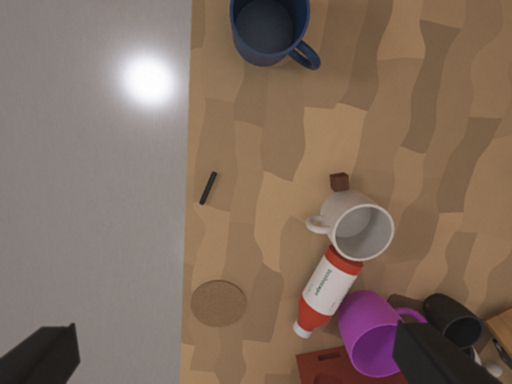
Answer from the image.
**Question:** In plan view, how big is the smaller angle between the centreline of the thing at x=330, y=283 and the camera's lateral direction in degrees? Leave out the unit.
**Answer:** 66

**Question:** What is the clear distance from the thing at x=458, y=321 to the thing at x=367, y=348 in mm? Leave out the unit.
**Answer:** 19

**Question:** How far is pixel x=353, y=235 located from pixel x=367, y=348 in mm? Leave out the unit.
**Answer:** 197

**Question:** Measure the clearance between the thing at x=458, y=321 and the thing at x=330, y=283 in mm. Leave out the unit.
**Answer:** 150

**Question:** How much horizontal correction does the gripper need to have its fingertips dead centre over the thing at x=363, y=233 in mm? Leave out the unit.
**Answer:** 187

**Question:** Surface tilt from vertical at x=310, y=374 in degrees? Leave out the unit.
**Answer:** 1

